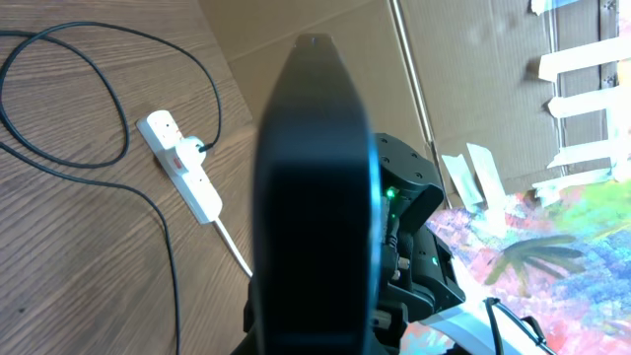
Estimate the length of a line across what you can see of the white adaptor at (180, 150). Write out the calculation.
Actual size ≈ 20.3 cm
Edge pixels: (155, 111), (219, 212)
Size in pixels = sqrt((219 - 155)^2 + (212 - 111)^2) = 120 px
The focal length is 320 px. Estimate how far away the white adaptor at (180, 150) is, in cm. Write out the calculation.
Depth = focal length * actual size / size in pixels = 320 * 20.3 / 120 = 54.1 cm
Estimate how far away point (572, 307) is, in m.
1.053
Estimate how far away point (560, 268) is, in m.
0.990
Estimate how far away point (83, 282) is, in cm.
36.2
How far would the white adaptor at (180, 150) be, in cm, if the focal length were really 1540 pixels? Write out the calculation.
Depth = focal length * actual size / size in pixels = 1540 * 20.3 / 120 = 260.5 cm
